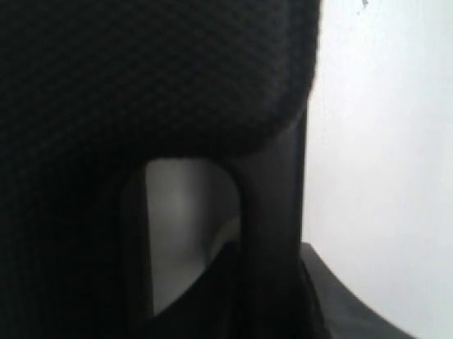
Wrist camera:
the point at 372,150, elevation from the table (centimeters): 0.0
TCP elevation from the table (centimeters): 1.7
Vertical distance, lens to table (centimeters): 12.2
